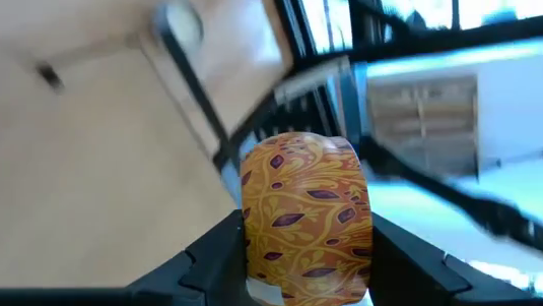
Checking: how far is pixel (231,234) from my camera right now?
Answer:
3.3 inches
How far back from the lens is pixel (140,259)?
Answer:
15.2 inches
How far is pixel (220,26) from where the picture was taken?
Answer:
19.8 inches
Pixel (458,281) — depth?
Answer:
2.4 inches
closest to cam between pixel (254,89) and pixel (423,140)?
Answer:
Pixel (254,89)
